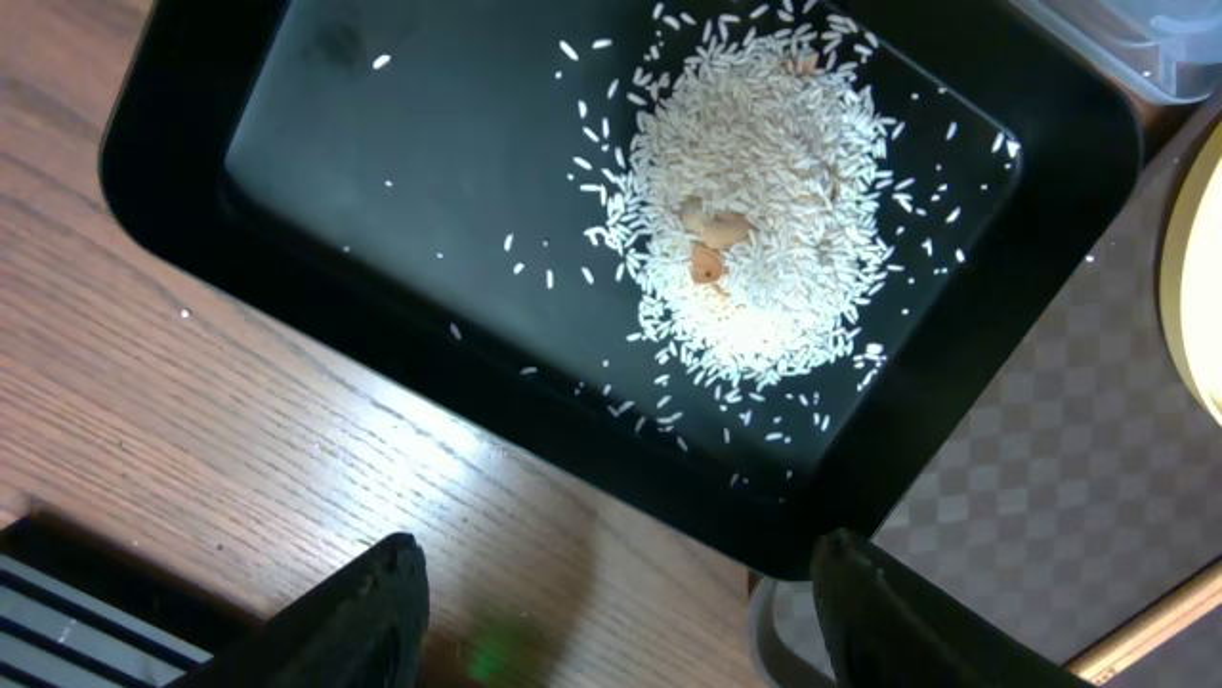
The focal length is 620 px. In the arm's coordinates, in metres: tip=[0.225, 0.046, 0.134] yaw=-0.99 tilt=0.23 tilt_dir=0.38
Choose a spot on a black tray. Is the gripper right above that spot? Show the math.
Black tray: at (260, 201)
Where the gripper would land: (596, 347)
Gap right in the image ≈ -0.119 m
Gap up in the image ≈ 0.053 m
Image right, in the arm's axes = (cos(yaw), sin(yaw)) = (cos(-0.99), sin(-0.99)) = (0.549, -0.836)
Image up, in the arm's axes = (-sin(yaw), cos(yaw)) = (0.836, 0.549)
Move = gap right × image right + gap up × image up = -0.119 × (0.549, -0.836) + 0.053 × (0.836, 0.549) = (-0.021, 0.129) m
Goal = tip + move = (0.225, 0.046) + (-0.021, 0.129) = (0.204, 0.175) m
Length of the move = √((-0.021)² + 0.129²) = 0.131 m
Lined up (within 0.02 m)? 0.131 ≥ 0.02, so no
